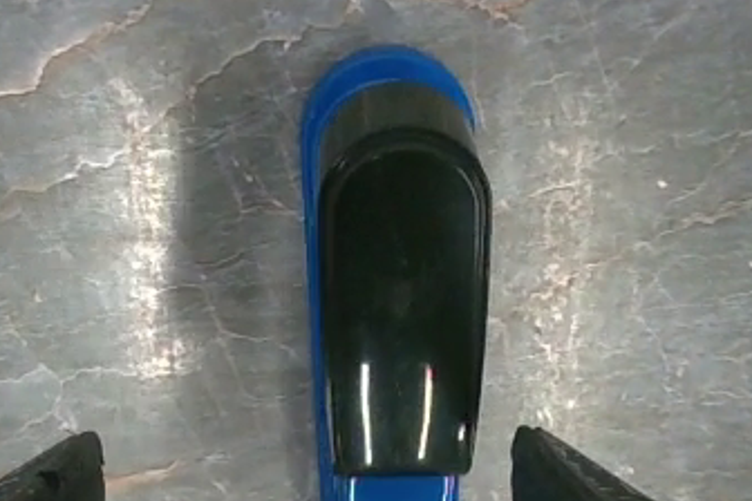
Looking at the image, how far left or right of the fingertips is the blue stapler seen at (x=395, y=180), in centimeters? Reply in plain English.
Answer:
With respect to the gripper tips, the lateral displacement of the blue stapler seen at (x=395, y=180) is 1.4cm to the right.
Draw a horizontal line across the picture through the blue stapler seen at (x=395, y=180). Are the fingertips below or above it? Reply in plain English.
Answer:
The fingertips appear below the blue stapler seen at (x=395, y=180) in the picture.
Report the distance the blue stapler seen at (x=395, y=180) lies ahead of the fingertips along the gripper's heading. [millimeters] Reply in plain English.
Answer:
The gripper's remaining advance to be level with the blue stapler seen at (x=395, y=180) is 22mm.
